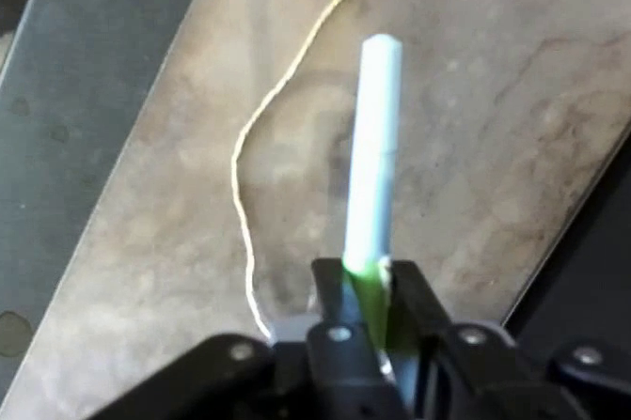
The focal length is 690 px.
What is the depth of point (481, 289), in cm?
27.1
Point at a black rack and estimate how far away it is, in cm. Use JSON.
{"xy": [610, 302], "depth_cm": 22.8}
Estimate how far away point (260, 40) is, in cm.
23.3
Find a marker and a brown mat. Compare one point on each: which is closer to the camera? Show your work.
Marker: at (375, 143), depth ≈ 16.0 cm
Brown mat: at (471, 181), depth ≈ 25.7 cm
Compare the depths: 16.0 < 25.7
Closer: marker
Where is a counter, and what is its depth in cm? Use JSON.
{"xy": [93, 86], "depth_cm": 23.5}
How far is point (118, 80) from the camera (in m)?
0.235
